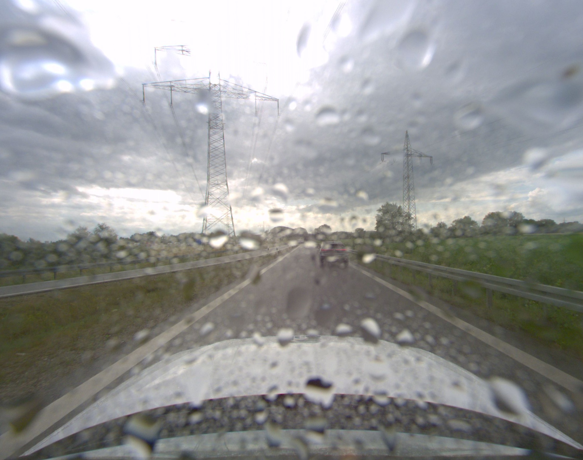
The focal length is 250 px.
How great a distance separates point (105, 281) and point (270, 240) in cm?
1964

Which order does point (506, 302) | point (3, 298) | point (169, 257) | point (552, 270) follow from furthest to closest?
1. point (169, 257)
2. point (552, 270)
3. point (3, 298)
4. point (506, 302)

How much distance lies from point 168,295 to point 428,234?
12.5m

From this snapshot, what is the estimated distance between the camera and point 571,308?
142 inches

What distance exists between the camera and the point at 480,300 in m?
6.17

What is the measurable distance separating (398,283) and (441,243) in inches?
232

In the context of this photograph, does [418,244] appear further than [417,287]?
Yes

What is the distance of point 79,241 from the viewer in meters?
62.2

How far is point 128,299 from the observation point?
27.0 feet

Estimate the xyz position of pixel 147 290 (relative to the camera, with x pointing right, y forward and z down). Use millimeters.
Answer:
(-5289, 9384, 2214)

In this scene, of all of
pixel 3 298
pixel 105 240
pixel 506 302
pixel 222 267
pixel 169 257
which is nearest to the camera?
pixel 506 302

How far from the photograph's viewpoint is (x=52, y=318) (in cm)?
614

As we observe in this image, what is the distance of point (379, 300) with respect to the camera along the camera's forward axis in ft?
21.3

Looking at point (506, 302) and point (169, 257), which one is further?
point (169, 257)

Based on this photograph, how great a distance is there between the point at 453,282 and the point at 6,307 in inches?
456

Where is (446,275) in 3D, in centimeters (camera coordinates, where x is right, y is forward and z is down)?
(435, 697, 128)

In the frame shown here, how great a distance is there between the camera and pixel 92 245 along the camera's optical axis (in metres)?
63.5

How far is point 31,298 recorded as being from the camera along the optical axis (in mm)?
7443

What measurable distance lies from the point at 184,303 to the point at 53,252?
74907 mm

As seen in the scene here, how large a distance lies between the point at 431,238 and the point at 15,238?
86.3 metres

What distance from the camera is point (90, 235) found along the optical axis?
63.6 metres

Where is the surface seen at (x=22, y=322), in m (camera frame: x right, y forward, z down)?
(-6.09, 5.82, 2.09)
